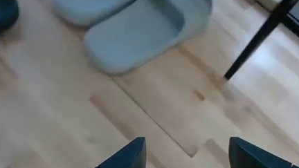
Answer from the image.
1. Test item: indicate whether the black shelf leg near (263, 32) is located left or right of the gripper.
right
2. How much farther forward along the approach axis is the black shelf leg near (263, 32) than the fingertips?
19.9 centimeters
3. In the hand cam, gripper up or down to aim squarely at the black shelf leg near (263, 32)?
up
